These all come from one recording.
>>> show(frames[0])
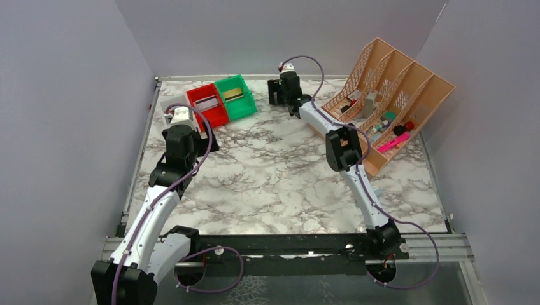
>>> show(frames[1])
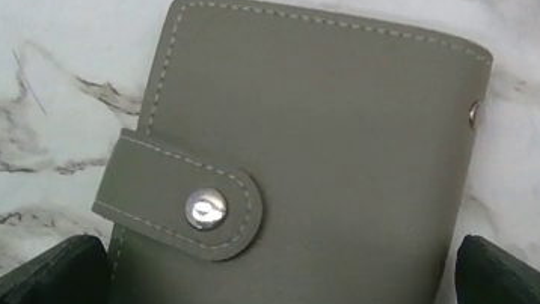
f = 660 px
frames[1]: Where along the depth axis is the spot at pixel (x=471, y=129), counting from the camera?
About 15.1 cm.

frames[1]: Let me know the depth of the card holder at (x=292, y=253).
Depth: 14.4 cm.

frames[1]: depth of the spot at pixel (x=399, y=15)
17.3 cm, roughly.

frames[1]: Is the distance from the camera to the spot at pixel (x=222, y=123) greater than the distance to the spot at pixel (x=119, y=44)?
no

